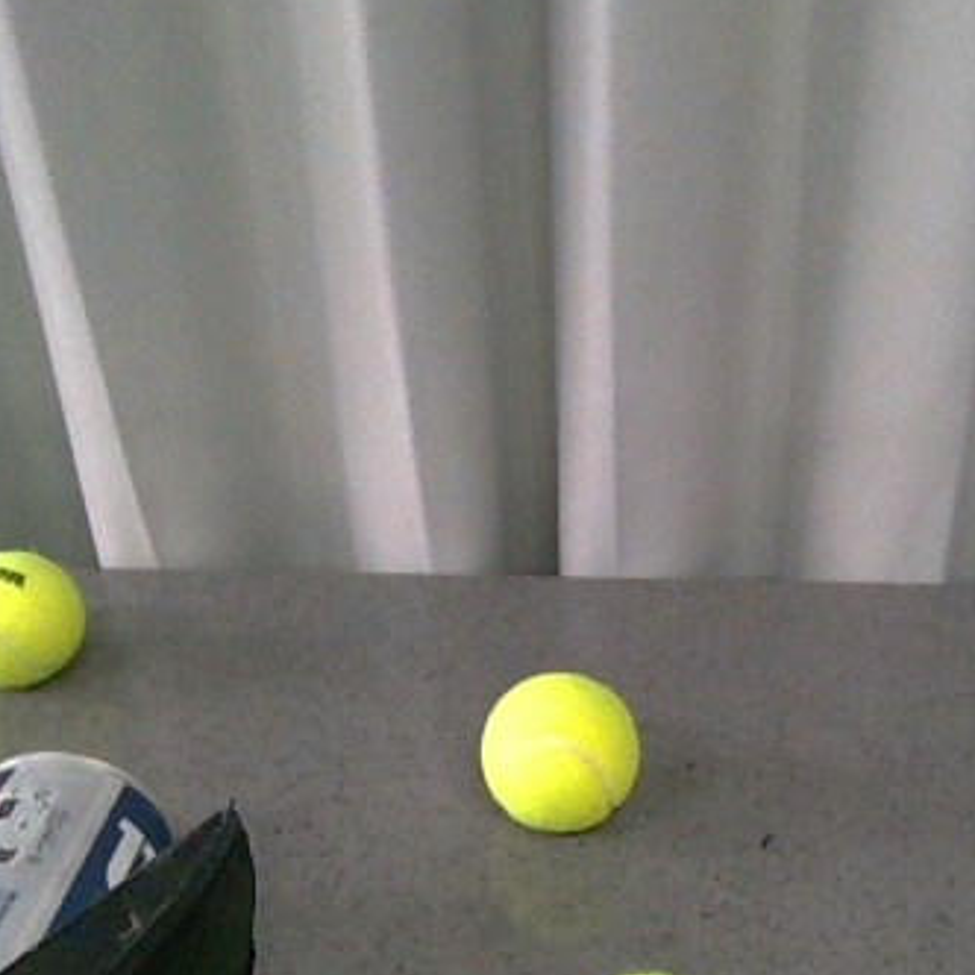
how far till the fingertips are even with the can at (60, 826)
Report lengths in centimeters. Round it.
23 centimeters ahead.
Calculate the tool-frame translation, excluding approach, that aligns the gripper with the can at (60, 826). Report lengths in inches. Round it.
Shift 8 inches left and 8 inches down.
